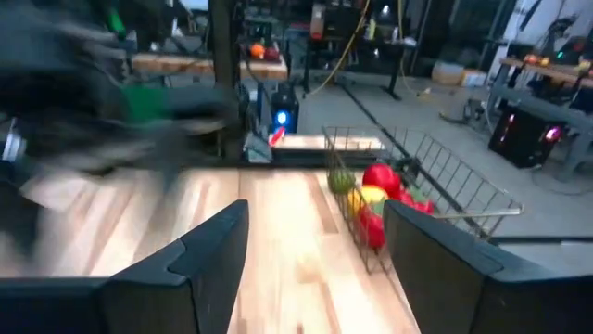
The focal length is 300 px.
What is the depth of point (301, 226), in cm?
50.5
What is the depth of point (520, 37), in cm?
352.4
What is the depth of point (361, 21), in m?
3.739
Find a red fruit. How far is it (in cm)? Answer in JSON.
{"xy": [380, 176], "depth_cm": 55.6}
